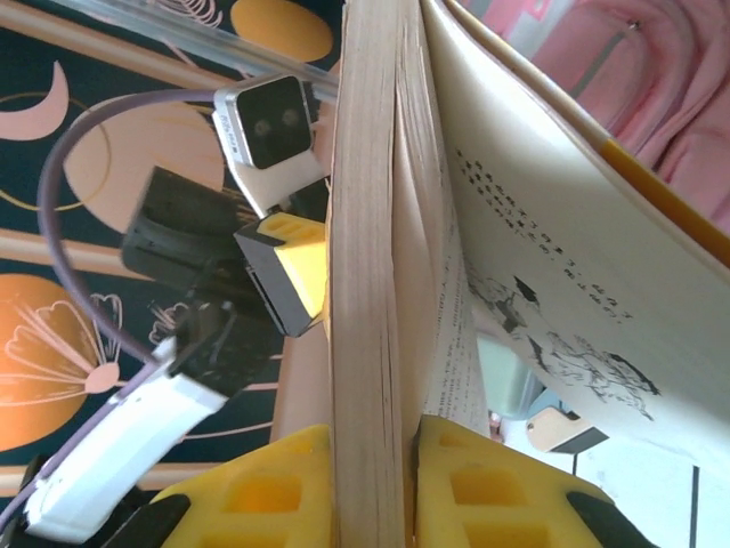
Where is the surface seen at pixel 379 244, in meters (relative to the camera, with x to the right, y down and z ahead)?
(0.002, -0.006, 0.074)

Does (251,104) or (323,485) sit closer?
(323,485)

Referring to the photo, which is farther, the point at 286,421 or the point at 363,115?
the point at 286,421

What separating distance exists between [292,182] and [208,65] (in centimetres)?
70.5

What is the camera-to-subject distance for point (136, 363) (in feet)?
2.447

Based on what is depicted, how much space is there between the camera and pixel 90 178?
2.387 feet

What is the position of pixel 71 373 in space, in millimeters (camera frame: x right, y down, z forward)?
(-463, 150, 704)

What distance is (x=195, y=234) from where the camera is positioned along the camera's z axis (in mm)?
286

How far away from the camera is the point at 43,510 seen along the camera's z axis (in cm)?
33.6

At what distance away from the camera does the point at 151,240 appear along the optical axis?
280 millimetres

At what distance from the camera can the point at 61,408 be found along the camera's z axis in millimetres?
695

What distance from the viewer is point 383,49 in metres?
0.079

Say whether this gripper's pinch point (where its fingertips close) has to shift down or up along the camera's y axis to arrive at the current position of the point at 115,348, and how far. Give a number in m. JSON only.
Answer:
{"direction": "down", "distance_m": 0.080}

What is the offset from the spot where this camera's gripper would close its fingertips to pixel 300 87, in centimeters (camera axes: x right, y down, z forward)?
(-3.7, -13.9, 15.1)

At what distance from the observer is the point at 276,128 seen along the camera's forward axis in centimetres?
24.1

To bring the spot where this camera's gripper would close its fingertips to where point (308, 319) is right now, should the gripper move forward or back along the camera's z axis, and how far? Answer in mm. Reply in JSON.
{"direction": "forward", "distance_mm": 106}

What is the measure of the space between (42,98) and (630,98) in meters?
0.807

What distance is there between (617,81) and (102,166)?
2.428 ft

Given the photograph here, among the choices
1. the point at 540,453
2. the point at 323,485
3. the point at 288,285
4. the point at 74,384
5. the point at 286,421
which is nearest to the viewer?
the point at 323,485

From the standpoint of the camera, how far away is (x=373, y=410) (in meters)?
0.070

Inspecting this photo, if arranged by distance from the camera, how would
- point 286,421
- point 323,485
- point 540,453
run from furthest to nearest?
point 286,421, point 540,453, point 323,485

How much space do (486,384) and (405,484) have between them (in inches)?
16.50

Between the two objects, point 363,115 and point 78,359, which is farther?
point 78,359

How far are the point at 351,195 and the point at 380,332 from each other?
0.075 ft

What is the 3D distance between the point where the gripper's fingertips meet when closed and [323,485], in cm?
2.9

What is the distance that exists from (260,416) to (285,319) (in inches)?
26.63

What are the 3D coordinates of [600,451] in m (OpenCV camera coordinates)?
(0.209, 0.153, 0.396)
